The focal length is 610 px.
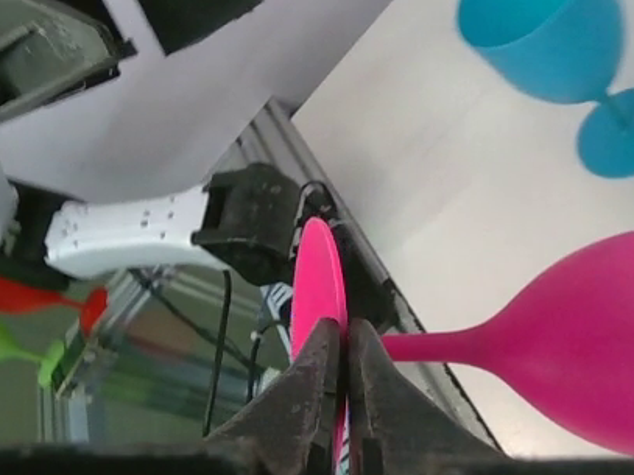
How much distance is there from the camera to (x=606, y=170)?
1.415ft

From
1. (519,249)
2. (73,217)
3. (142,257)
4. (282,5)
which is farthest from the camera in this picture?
(282,5)

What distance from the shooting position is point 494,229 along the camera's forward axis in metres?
0.480

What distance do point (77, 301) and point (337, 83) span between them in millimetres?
509

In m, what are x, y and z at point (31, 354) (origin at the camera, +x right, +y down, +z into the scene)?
(-0.430, 0.177, 0.935)

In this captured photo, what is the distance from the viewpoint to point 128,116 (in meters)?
0.765

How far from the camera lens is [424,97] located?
23.76 inches

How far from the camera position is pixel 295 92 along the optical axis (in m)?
0.818

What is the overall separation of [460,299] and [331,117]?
0.307 m

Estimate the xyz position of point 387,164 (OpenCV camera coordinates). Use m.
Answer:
(0.070, -0.072, 0.603)

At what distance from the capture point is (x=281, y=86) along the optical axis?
0.806 meters

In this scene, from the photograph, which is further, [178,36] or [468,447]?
[178,36]

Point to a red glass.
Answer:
[35, 301]

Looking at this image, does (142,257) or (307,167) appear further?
(307,167)

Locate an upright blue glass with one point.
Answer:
(556,13)

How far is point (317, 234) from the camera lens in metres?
0.176

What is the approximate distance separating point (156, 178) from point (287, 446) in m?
0.791

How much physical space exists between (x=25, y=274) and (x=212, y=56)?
13.15 inches

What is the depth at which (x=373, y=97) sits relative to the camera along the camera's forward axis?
661 mm
